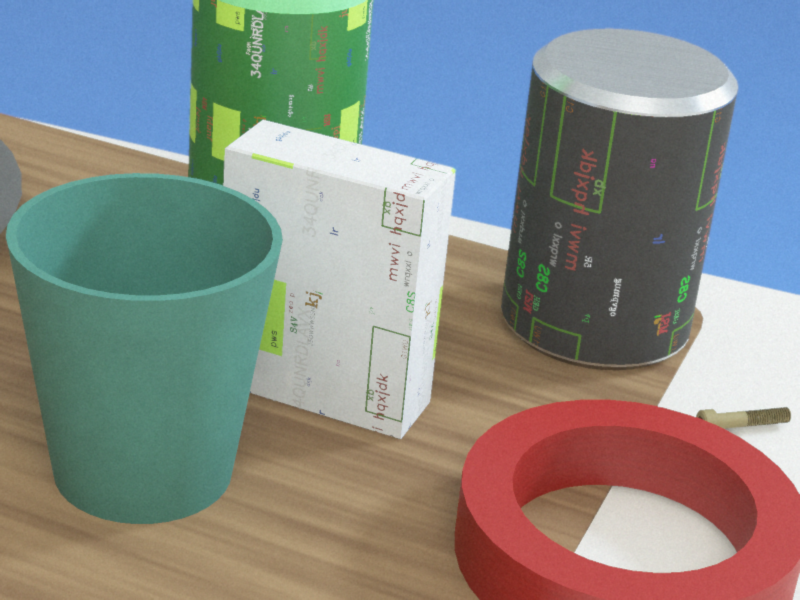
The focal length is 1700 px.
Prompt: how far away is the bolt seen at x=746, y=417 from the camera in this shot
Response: 61 cm.

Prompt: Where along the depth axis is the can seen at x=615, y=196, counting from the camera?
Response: 60 cm.

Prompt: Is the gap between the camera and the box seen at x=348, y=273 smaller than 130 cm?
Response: Yes.

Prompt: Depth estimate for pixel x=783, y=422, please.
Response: 61 cm.

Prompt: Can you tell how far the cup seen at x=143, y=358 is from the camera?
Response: 49 cm.

